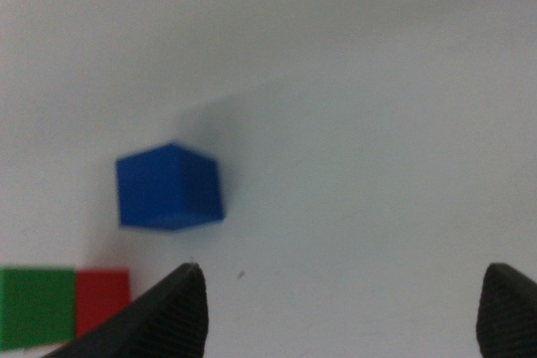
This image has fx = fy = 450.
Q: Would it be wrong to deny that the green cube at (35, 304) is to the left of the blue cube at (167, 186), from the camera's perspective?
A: yes
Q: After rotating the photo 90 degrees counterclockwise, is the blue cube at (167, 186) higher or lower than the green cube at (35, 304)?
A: higher
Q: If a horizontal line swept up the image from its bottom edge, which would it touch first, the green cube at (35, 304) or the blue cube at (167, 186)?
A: the green cube
